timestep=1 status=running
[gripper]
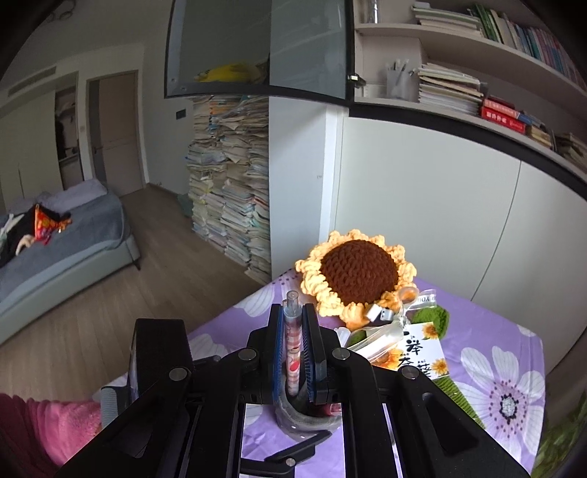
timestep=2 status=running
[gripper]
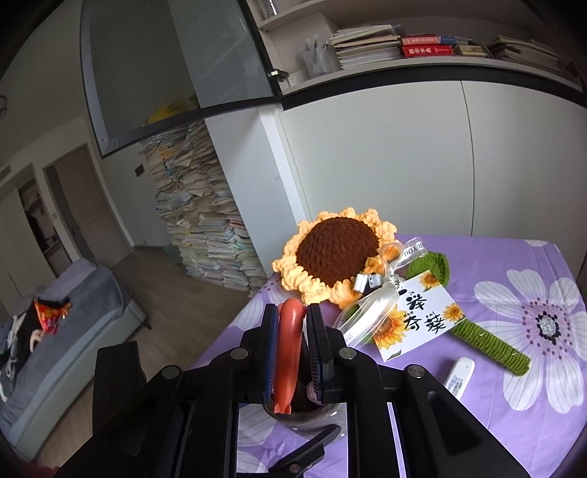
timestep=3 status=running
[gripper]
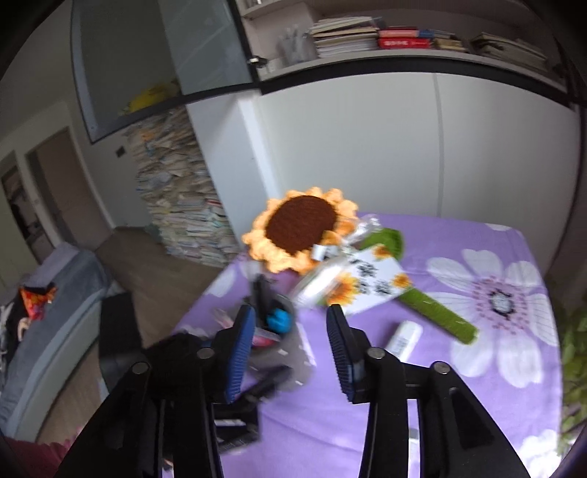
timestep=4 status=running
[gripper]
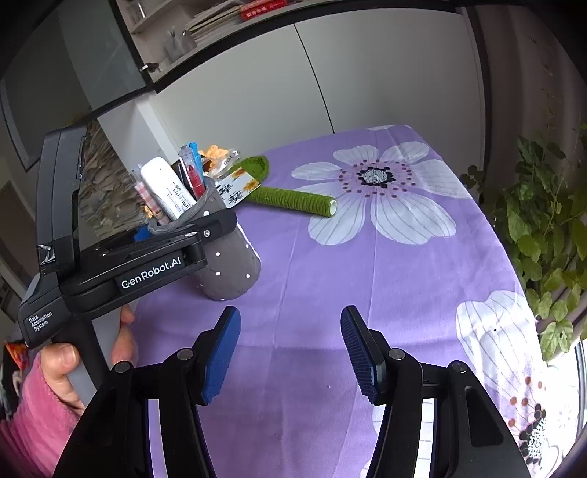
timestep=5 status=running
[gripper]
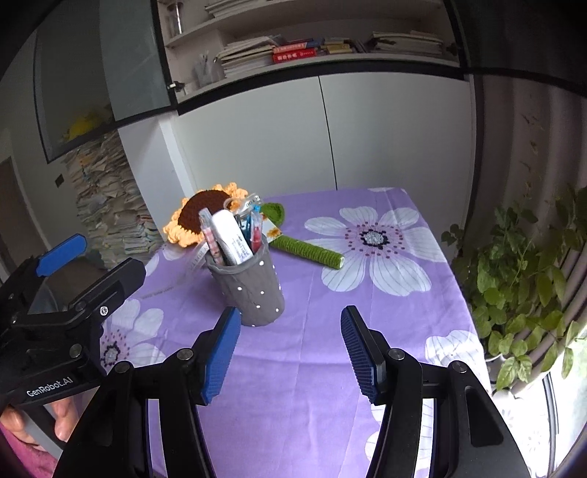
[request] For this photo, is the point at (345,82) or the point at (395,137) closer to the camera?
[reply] The point at (345,82).
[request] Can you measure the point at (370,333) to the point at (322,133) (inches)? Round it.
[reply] About 27 inches.
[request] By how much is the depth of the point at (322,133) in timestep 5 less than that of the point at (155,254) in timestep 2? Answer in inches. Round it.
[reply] 68 inches.
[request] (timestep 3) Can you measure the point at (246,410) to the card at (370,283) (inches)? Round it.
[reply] About 8 inches.
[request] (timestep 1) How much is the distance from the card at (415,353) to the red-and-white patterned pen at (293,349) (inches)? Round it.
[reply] About 8 inches.
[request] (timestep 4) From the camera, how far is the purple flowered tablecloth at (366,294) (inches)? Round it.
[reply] About 7 inches.
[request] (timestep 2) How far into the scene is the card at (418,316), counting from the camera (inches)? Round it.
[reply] About 9 inches.
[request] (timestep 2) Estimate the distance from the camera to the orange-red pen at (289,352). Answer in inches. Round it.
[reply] About 4 inches.
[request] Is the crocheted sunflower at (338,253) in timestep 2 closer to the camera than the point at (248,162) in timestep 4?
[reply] Yes.
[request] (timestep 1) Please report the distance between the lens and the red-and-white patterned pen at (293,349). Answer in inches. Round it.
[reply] About 5 inches.
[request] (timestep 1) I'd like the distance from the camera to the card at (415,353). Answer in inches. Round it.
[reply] About 10 inches.
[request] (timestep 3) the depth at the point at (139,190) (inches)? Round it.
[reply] About 50 inches.
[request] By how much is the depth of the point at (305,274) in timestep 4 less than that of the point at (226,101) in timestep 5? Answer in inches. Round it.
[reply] 15 inches.
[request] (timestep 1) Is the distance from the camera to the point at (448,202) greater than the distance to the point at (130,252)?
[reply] No.
